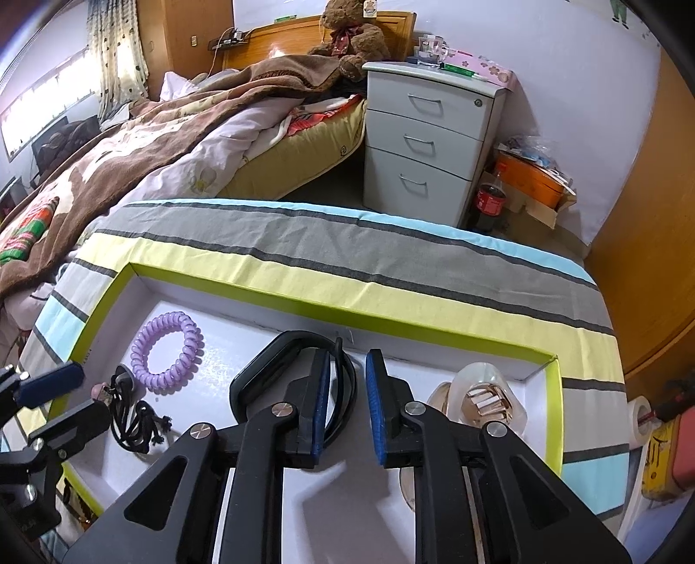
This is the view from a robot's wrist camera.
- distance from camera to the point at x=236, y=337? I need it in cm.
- 14.6 cm
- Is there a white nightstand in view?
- Yes
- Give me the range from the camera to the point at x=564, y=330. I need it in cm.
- 14.9 cm
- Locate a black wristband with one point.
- x=269, y=360
